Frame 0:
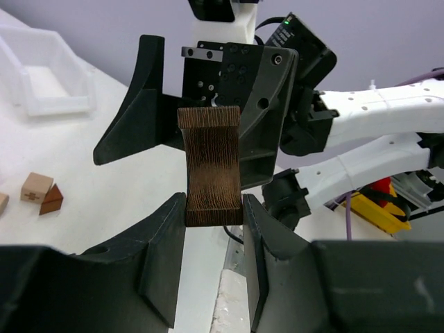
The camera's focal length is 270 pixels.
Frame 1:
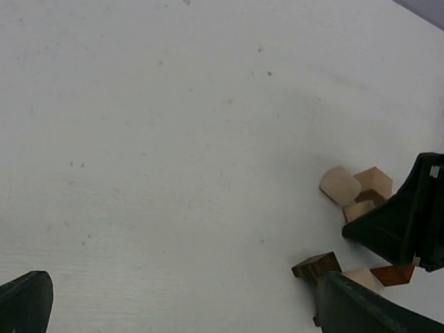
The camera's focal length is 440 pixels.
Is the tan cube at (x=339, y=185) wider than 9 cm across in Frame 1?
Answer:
No
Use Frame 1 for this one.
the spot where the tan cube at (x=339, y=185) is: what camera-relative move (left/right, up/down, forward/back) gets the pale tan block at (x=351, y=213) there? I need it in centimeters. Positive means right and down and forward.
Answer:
[-1.7, -2.7, -1.5]
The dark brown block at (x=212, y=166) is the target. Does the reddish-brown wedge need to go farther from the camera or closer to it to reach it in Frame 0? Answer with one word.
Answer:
closer
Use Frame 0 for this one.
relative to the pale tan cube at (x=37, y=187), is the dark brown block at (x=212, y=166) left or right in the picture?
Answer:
right
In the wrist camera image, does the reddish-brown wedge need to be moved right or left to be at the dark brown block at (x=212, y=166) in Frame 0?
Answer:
right
